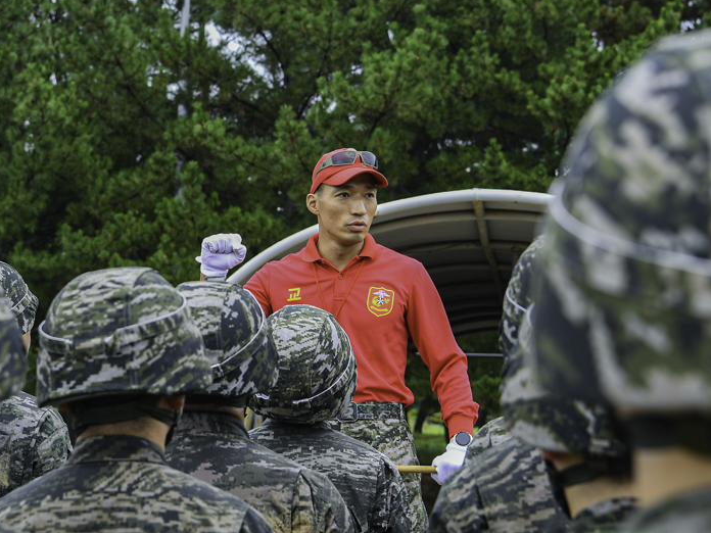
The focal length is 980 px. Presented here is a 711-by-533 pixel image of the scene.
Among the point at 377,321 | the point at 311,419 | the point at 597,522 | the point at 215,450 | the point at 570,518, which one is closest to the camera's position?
the point at 597,522

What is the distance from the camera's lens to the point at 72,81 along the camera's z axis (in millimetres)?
13444

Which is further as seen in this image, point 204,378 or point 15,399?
point 15,399

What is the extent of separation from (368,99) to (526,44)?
260cm

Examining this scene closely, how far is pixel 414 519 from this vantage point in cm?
529

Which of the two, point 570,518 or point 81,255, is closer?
point 570,518

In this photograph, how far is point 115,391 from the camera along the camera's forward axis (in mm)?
2396

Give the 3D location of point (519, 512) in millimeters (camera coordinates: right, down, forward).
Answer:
(399, 599, 2405)

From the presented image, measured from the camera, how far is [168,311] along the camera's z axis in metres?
2.52

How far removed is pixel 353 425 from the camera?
525 cm

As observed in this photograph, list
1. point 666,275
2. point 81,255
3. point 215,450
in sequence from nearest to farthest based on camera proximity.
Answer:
point 666,275 → point 215,450 → point 81,255

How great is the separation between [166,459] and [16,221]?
34.5ft

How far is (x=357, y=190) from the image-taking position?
590cm

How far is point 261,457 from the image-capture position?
3.11m

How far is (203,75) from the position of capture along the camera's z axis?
45.5ft

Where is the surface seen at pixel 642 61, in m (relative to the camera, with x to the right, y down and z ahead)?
(0.31, -0.22, 1.06)

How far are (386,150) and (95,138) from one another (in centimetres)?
431

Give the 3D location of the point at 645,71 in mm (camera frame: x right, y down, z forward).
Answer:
(302, -204, 1039)

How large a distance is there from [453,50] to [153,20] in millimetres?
4658

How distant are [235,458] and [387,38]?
39.4 ft

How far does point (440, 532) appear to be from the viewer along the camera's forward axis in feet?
8.15

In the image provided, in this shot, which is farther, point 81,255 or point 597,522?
point 81,255

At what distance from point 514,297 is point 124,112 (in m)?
12.0
